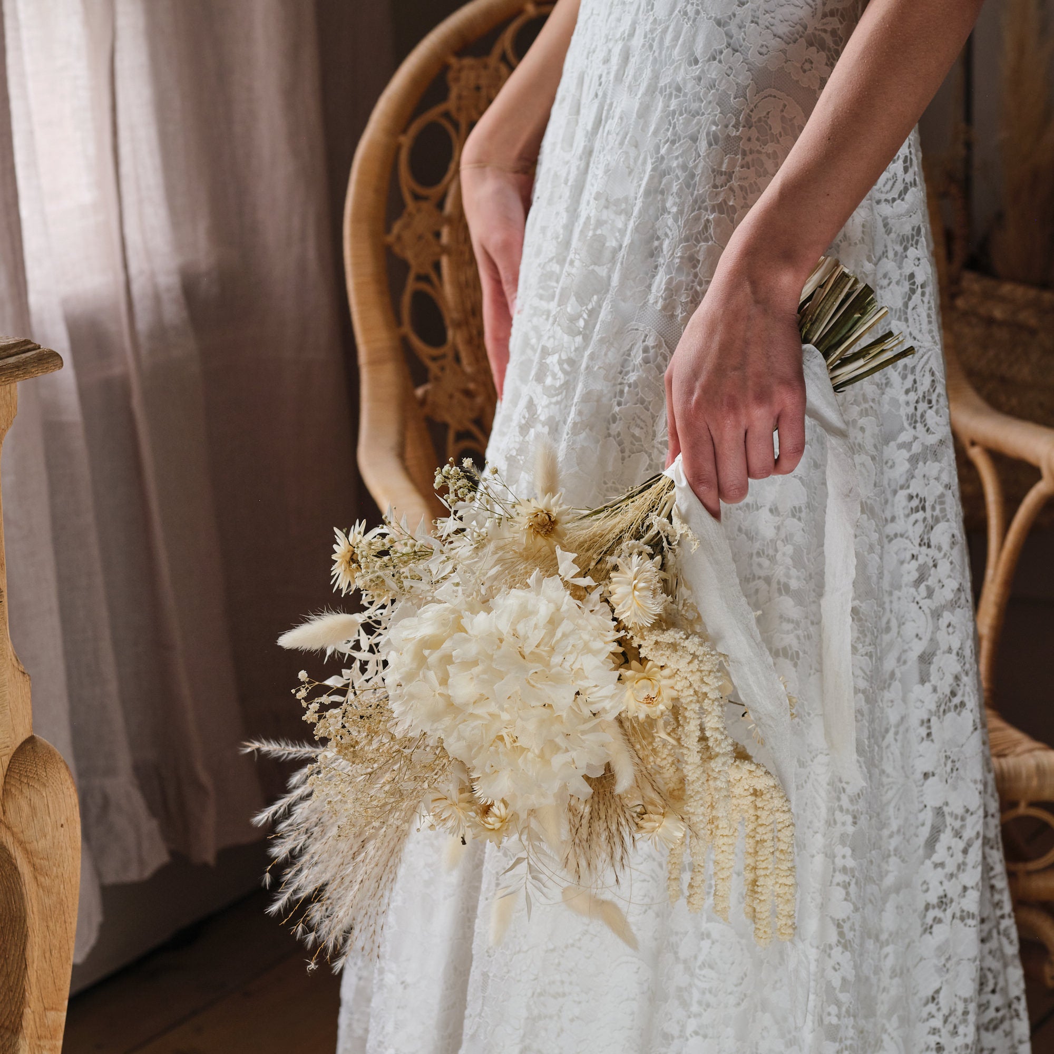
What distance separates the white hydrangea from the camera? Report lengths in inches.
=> 37.9
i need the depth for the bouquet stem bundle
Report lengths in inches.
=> 41.5
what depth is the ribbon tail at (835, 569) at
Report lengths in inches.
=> 43.8
